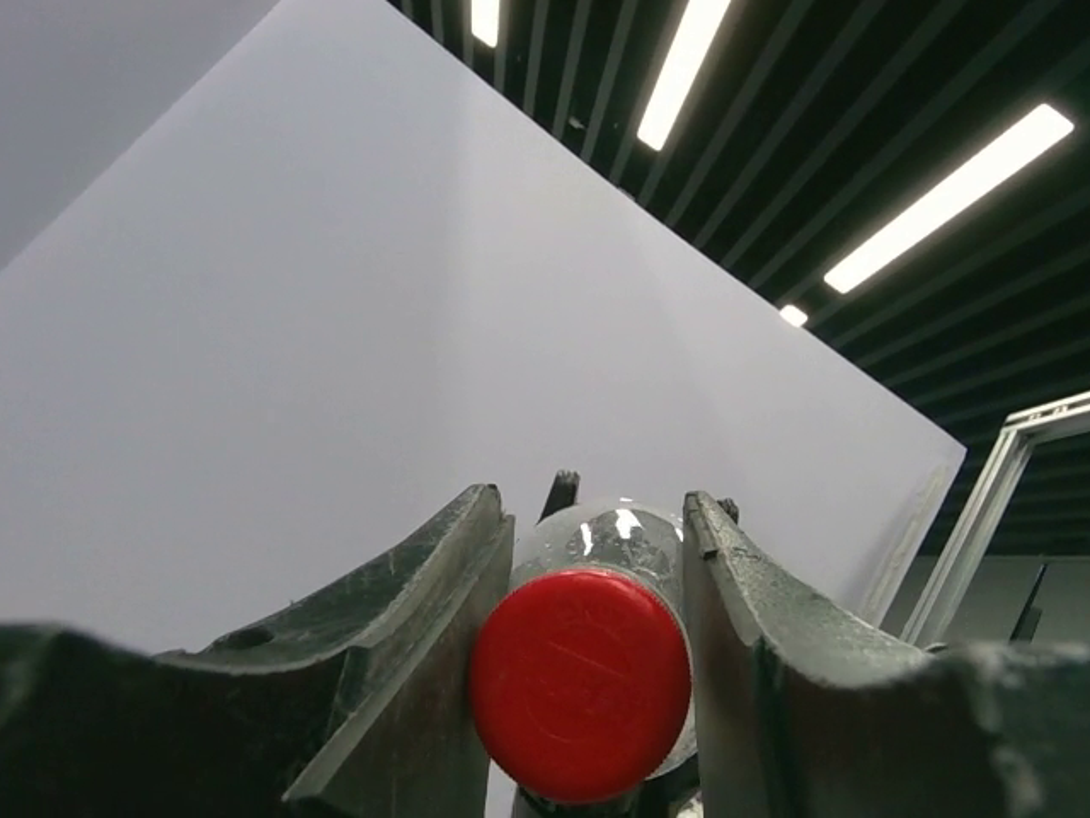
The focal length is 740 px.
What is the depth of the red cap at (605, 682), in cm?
10.1
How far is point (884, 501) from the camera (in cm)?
91.6
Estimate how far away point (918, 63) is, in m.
2.462
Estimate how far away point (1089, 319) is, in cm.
292.2
